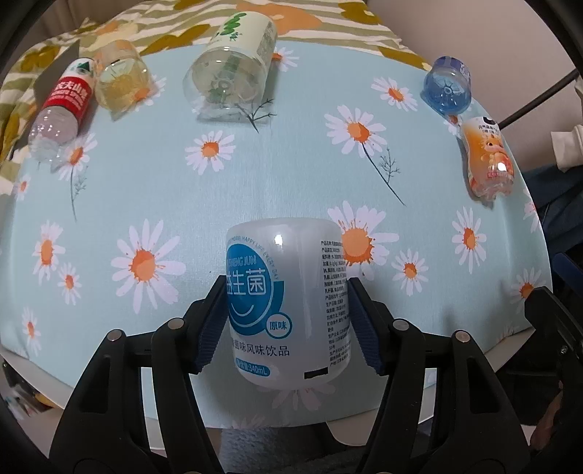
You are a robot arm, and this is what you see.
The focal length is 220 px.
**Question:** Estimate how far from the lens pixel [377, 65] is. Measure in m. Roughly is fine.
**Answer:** around 0.23 meters

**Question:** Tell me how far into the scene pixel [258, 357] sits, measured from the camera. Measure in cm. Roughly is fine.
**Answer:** around 8 centimeters

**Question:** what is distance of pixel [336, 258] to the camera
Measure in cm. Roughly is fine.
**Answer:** around 10 centimeters

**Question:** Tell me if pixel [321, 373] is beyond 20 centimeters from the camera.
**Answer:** no

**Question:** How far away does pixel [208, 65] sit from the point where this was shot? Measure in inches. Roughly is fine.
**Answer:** around 5 inches

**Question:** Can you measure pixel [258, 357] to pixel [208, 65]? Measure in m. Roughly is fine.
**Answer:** around 0.19 meters

